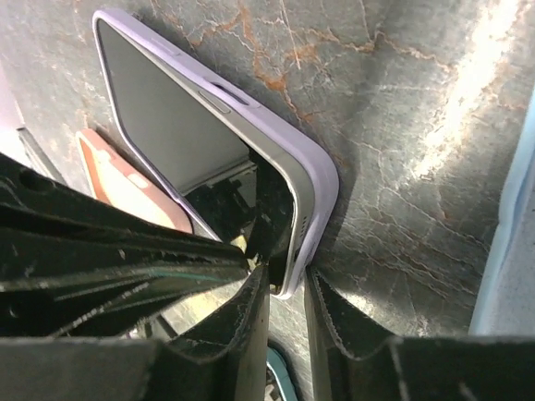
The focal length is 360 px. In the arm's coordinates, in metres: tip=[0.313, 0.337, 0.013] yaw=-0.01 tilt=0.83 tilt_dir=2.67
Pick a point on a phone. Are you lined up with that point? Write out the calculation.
Phone: at (251, 180)
Going straight down, the gripper lands at: (289, 273)
Offset right in the image ~ -0.012 m
Offset up in the image ~ 0.040 m
Image right, in the arm's axes = (cos(yaw), sin(yaw)) = (cos(-0.01), sin(-0.01)) = (1.000, -0.010)
Image up, in the arm's axes = (-sin(yaw), cos(yaw)) = (0.010, 1.000)
Move = offset right * image right + offset up * image up = -0.012 * (1.000, -0.010) + 0.040 * (0.010, 1.000) = (-0.012, 0.040) m
Goal = tip + move = (0.313, 0.337) + (-0.012, 0.040) = (0.301, 0.377) m
Length of the move = sqrt((-0.012)**2 + 0.040**2) = 0.042 m
Lined up (within 0.02 m)? 0.042 >= 0.02, so no
